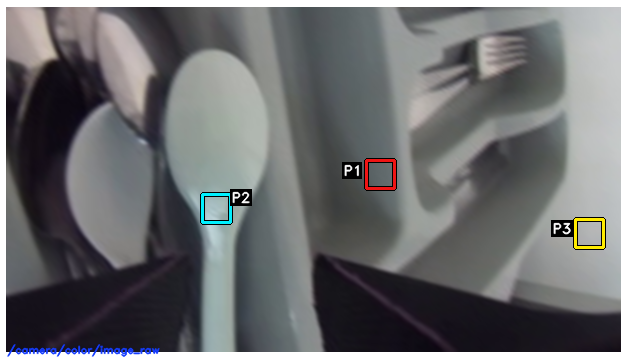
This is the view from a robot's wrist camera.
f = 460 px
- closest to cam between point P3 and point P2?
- point P2
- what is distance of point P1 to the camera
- approximately 14.9 centimetres
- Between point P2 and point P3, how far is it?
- approximately 66.0 centimetres
